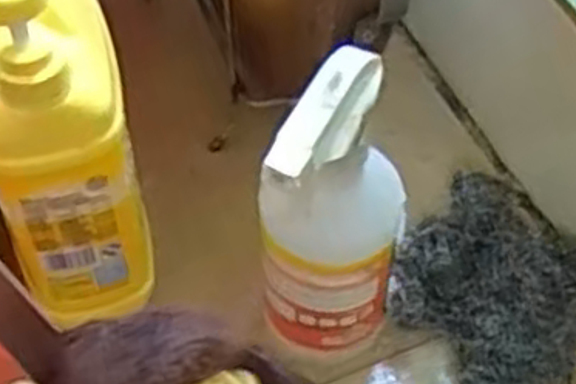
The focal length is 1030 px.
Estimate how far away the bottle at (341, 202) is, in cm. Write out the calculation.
Edge pixels: (338, 49), (338, 356)
Real span ≈ 15.1 cm
Span in pixels = 356 - 49 = 307 px
Depth = focal length * real span / span in pixels = 1030 * 15.1 / 307 = 50.7 cm
